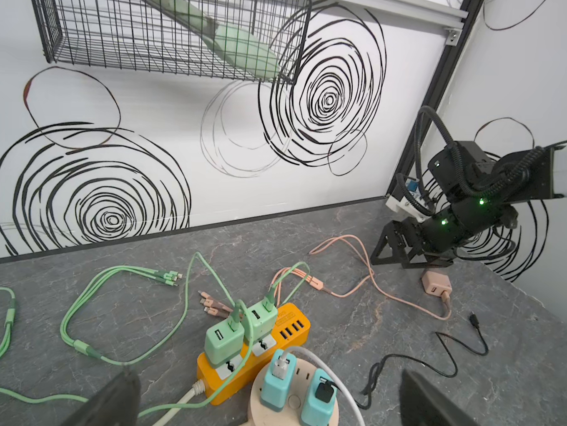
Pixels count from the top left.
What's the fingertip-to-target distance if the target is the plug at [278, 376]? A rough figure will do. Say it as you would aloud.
Twenty-one centimetres.

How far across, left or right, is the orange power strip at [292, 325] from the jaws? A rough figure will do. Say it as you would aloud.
Right four centimetres.

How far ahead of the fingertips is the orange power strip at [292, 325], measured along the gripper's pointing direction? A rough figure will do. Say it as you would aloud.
Twenty-three centimetres.

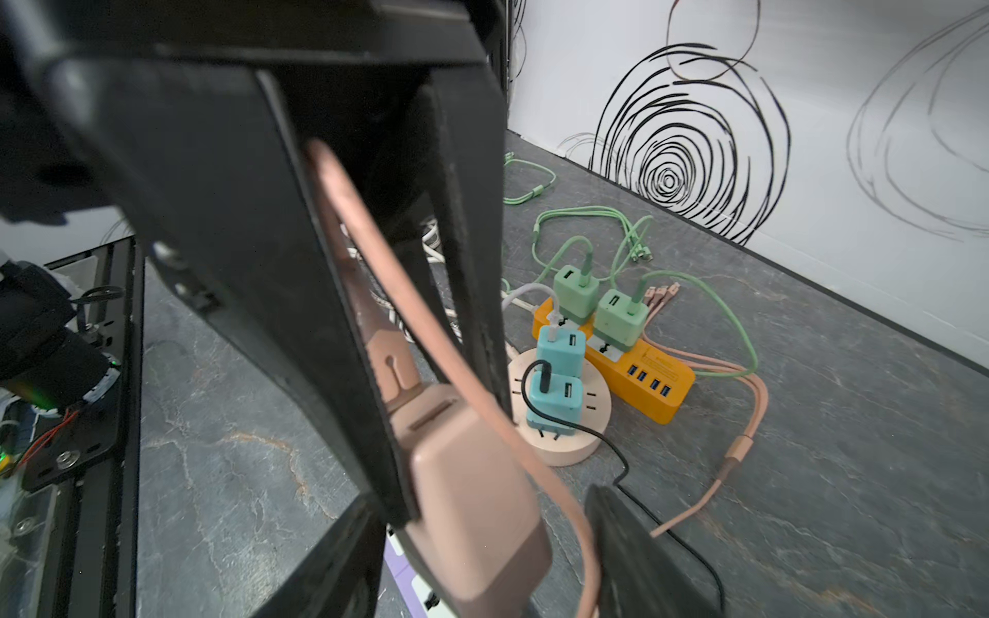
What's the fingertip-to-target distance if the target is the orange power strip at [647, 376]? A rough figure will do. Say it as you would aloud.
Twenty-seven centimetres.

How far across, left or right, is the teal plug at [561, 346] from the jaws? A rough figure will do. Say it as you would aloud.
Right seven centimetres.

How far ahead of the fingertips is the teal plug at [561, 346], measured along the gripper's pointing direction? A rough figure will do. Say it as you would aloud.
Eighteen centimetres.

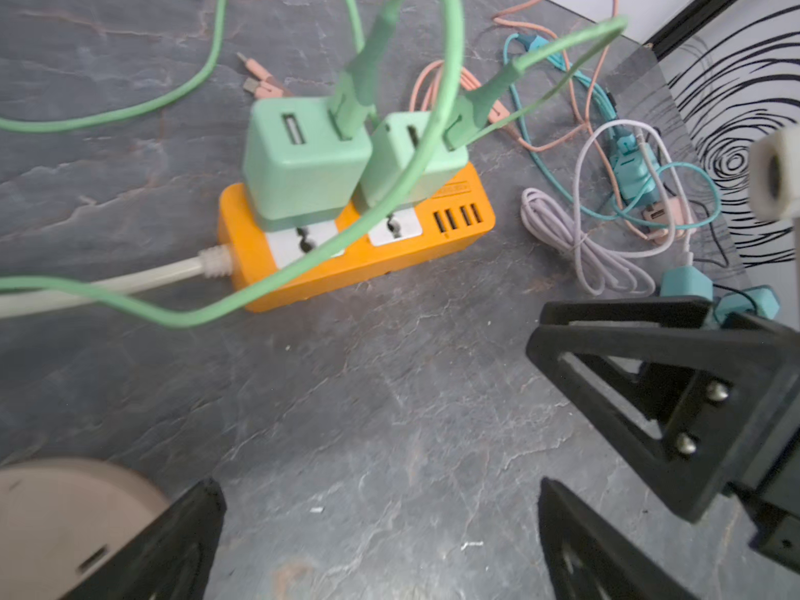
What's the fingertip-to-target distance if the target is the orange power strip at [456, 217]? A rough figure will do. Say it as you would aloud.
Sixteen centimetres.

